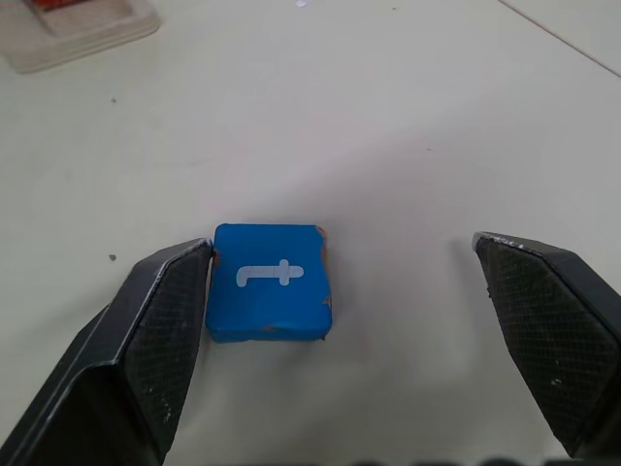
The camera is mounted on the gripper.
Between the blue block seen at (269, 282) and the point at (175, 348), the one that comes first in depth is the point at (175, 348).
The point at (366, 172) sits 0.130 m from the camera.
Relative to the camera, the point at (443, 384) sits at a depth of 0.095 m.
